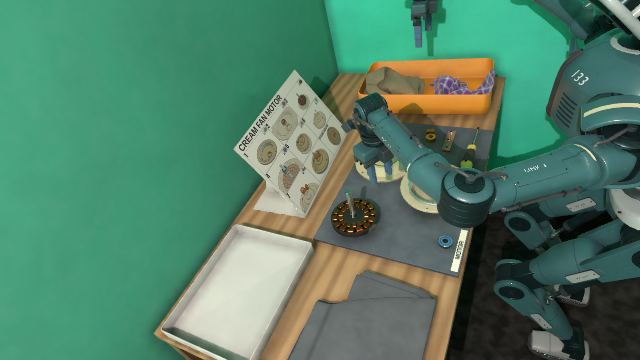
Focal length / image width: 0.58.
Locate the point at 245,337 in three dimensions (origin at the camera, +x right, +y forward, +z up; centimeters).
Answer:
(-18.1, 92.0, -38.3)

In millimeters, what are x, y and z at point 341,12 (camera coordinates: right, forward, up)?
(89, 1560, 690)

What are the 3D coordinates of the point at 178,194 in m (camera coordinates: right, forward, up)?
(-0.378, 1.012, -0.039)

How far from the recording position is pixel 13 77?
0.647 metres

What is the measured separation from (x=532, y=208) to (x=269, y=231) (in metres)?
0.918

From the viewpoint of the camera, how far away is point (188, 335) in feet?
3.141

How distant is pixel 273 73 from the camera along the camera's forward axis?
131.5 centimetres

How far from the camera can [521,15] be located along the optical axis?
4.251 feet

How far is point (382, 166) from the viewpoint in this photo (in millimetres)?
1197

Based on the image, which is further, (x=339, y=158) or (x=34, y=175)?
(x=339, y=158)

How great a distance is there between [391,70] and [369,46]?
0.672ft

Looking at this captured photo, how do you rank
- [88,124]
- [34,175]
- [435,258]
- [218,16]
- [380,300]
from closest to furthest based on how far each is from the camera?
[34,175] → [88,124] → [380,300] → [435,258] → [218,16]

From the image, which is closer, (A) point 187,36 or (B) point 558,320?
(A) point 187,36

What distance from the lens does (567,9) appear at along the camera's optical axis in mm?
1010

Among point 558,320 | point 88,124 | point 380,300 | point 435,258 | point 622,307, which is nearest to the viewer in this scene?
point 88,124

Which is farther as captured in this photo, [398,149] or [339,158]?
[339,158]

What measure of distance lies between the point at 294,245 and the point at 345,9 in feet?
3.315

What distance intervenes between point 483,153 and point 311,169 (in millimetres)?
540

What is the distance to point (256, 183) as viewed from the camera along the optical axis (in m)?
1.321

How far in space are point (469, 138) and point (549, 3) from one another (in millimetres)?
427

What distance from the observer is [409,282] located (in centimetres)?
93.3

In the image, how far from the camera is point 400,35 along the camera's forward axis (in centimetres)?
152.4

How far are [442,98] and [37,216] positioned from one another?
119.3 cm
